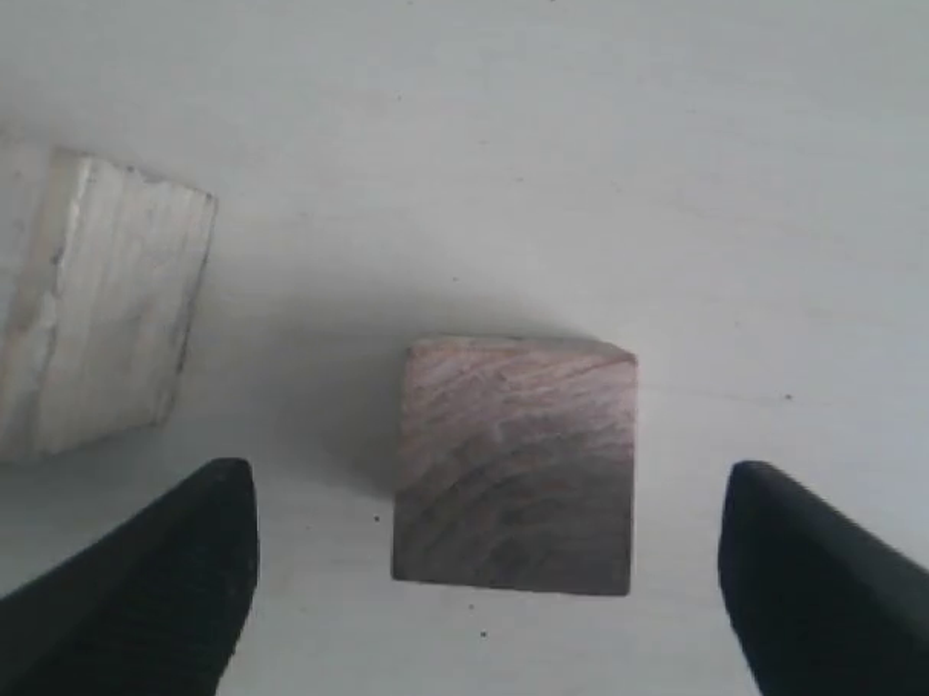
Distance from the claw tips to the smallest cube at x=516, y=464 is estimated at 0.4 inches.
